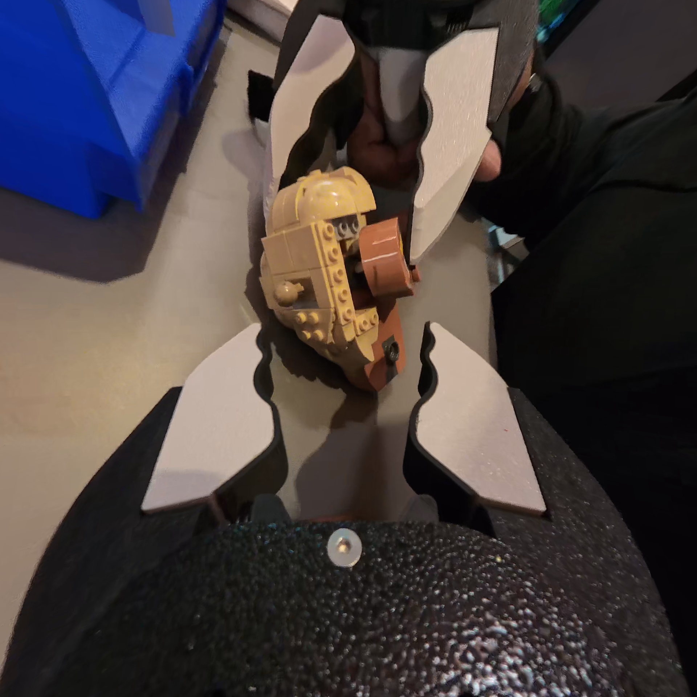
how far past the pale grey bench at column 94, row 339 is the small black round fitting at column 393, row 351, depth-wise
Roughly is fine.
4 centimetres

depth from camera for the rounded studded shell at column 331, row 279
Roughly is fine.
11 centimetres

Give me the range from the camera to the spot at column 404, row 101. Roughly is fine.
15 centimetres

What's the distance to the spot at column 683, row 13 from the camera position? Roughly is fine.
44 centimetres

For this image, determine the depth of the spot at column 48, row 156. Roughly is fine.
9 centimetres

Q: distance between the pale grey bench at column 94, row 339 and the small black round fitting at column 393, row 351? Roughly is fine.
13 centimetres

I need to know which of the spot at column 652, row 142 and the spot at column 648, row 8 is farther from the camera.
The spot at column 648, row 8

